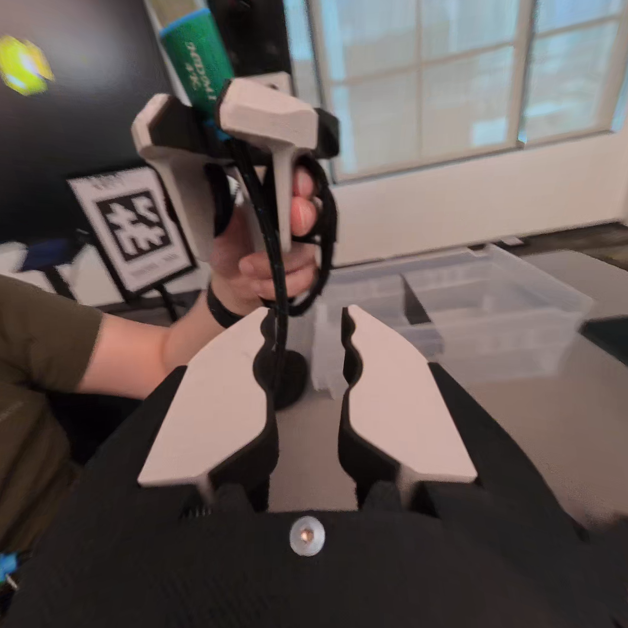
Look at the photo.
Q: What's the camera depth reading for pixel <49, 371>? Round it.
A: Pixel <49, 371> has a depth from the camera of 0.35 m.
Q: distance pixel <607, 290> and pixel <374, 26>
Round it.
A: The distance separating pixel <607, 290> and pixel <374, 26> is roughly 2.69 m.
Q: If you measured from the camera, would pixel <583, 47> or pixel <267, 300> be closer?
A: Out of pixel <583, 47> and pixel <267, 300>, closest to the camera is pixel <267, 300>.
